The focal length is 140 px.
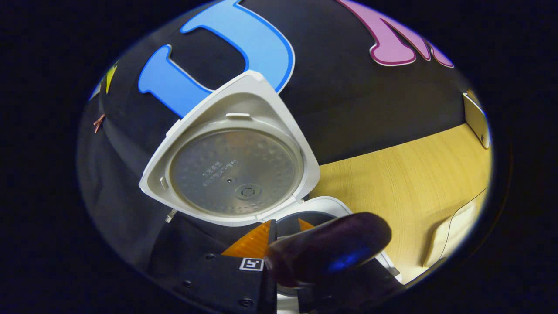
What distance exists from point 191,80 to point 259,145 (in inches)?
7.47

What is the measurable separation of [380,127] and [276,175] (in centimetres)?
30.6

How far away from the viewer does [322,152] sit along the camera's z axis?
40.2 centimetres

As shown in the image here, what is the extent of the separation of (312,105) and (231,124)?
17.1 cm

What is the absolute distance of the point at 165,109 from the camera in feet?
0.608

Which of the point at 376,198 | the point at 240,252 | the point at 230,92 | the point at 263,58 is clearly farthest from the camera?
the point at 376,198

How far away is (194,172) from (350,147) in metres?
0.397

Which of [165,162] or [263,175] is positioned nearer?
[165,162]

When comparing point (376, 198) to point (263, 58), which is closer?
point (263, 58)

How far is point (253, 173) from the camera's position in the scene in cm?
18.6

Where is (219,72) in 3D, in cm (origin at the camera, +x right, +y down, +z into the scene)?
(-9.7, -16.3, 16.8)

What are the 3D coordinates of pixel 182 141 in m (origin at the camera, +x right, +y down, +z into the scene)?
(-0.104, -0.024, 0.124)

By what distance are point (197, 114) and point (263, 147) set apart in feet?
0.277

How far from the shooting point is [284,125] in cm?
14.3

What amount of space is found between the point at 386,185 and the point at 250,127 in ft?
1.316

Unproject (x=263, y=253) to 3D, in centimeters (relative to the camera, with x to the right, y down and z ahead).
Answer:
(-1.1, 7.6, 8.1)

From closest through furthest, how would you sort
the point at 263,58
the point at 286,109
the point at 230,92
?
the point at 230,92, the point at 286,109, the point at 263,58

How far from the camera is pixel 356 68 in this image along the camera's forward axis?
0.154m

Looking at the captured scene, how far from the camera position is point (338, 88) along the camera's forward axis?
0.198 metres

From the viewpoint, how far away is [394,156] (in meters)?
0.350

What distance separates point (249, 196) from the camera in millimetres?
215

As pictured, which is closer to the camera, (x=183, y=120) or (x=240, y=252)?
(x=240, y=252)

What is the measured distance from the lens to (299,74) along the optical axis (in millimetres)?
180
